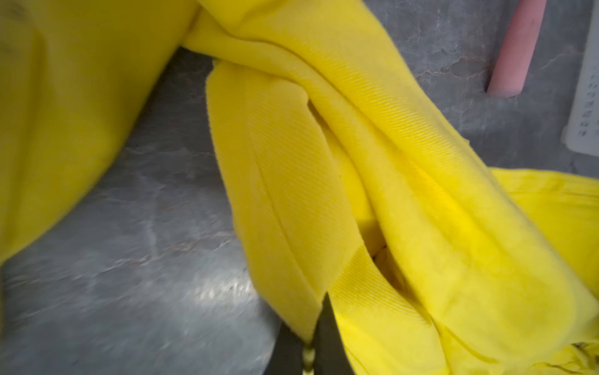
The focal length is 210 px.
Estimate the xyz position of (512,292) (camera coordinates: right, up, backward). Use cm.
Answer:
(13.6, -6.5, -13.6)

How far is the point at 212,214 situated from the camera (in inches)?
5.47

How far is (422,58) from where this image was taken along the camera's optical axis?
180 millimetres

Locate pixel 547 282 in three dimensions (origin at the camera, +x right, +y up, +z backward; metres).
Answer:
(0.153, -0.057, -0.131)

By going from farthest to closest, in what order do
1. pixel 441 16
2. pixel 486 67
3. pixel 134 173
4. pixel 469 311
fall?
1. pixel 486 67
2. pixel 441 16
3. pixel 469 311
4. pixel 134 173

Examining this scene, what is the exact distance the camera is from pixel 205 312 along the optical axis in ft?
0.483

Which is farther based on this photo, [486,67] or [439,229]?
[486,67]

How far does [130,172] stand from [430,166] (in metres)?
0.170

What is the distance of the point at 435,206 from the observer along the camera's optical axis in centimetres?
12.8

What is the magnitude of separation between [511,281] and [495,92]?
6.83 inches

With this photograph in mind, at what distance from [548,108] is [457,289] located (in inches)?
11.08

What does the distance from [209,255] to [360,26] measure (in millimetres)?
160

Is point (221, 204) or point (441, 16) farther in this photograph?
point (441, 16)

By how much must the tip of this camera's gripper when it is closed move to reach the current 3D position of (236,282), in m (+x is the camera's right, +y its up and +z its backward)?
(-0.047, -0.015, -0.056)

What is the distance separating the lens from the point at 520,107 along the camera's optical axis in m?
0.239

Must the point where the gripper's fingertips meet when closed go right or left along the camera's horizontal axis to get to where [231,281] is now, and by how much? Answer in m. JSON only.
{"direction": "left", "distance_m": 0.050}

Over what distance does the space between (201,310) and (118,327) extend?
46 mm

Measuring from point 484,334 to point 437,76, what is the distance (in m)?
0.195

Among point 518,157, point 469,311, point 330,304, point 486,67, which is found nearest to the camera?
point 330,304

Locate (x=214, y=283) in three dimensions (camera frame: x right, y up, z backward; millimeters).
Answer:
(-61, -64, -146)

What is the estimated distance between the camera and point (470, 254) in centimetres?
13.5

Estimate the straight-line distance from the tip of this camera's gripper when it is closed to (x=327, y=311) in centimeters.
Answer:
1.9

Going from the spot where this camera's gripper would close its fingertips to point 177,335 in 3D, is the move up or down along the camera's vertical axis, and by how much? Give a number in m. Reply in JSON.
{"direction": "down", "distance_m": 0.045}

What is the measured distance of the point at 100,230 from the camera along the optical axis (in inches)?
4.68

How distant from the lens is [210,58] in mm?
125

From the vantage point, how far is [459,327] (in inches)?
5.83

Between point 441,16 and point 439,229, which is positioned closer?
point 439,229
